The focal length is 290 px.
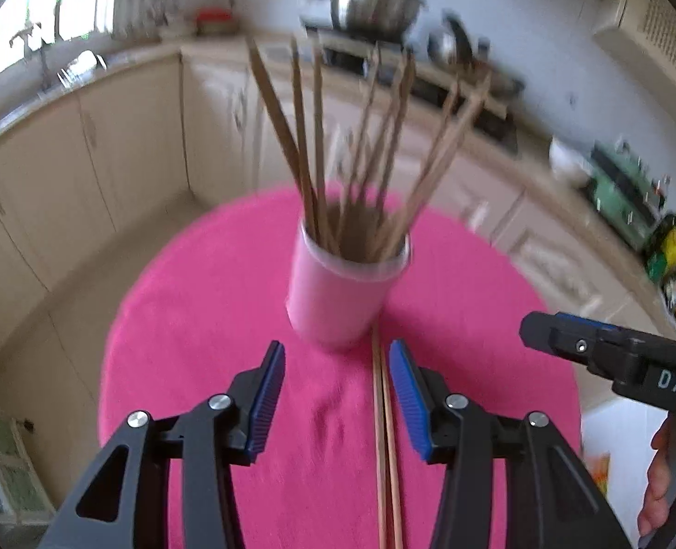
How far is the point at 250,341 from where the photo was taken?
0.771 feet

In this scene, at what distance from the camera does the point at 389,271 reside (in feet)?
0.588

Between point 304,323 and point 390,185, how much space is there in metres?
0.538

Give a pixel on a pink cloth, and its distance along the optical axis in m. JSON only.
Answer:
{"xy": [203, 313], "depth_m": 0.240}

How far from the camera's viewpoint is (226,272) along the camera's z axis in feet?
0.900

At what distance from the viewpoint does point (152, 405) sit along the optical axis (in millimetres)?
177

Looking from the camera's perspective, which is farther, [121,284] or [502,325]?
[121,284]

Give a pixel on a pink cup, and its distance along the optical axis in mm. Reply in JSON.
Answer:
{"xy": [347, 290], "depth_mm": 187}

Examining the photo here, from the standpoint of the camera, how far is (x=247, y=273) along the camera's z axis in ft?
0.914

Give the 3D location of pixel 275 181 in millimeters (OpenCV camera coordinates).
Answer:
(-207, -306, 897)

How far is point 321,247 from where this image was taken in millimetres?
198

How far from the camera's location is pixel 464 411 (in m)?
0.070

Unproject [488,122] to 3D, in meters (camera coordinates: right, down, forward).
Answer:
(0.433, -0.435, 0.652)

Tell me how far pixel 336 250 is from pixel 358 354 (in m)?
0.102

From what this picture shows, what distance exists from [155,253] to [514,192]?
1.277 m

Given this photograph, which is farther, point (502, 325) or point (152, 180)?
point (152, 180)

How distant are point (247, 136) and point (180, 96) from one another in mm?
409

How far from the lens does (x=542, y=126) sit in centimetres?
74.9

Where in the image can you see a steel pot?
[375,7]

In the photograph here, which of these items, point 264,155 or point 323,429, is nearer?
point 323,429
